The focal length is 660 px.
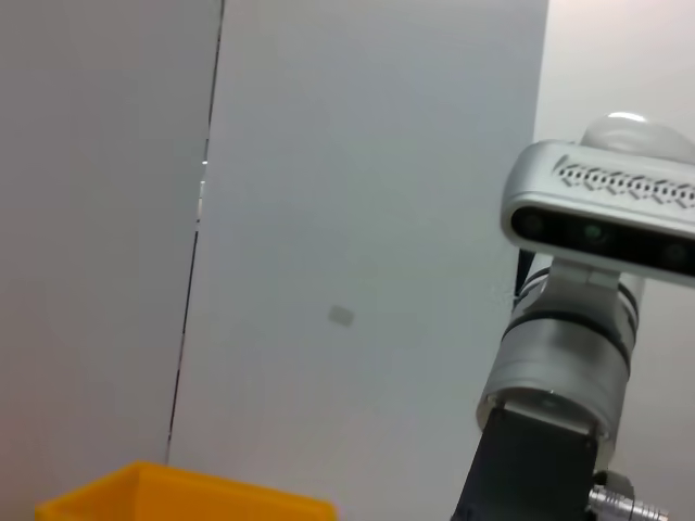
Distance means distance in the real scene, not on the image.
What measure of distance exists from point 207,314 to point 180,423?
0.14 meters

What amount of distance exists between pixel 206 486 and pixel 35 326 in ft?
0.65

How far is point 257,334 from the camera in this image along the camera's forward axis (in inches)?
32.22

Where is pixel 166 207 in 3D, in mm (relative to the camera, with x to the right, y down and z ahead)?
(-197, -63, 753)

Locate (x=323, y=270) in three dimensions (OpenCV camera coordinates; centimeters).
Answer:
(-2.1, 1.0, 80.7)

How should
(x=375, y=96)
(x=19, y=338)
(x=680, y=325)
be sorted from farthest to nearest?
(x=680, y=325) > (x=375, y=96) > (x=19, y=338)

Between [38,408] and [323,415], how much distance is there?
339 millimetres

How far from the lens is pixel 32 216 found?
539mm

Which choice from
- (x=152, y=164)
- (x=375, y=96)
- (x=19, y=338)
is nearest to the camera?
(x=19, y=338)

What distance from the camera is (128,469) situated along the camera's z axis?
57.1 cm

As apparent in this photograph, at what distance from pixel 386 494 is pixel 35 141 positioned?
0.55 meters

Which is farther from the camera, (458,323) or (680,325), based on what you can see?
(680,325)

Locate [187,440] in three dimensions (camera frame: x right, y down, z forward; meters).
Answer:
(-0.190, 0.222, 0.831)

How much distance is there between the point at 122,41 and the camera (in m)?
0.64

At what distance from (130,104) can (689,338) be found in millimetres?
1105

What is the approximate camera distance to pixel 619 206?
0.646ft

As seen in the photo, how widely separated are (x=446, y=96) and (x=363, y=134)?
10.8cm

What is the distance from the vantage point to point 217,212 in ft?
2.71

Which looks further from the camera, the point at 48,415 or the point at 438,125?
the point at 438,125

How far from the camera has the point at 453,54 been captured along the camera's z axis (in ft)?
2.59

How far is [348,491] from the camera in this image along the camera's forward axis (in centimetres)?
80.3

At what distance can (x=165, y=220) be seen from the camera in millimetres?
754

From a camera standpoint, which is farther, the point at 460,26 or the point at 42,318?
the point at 460,26
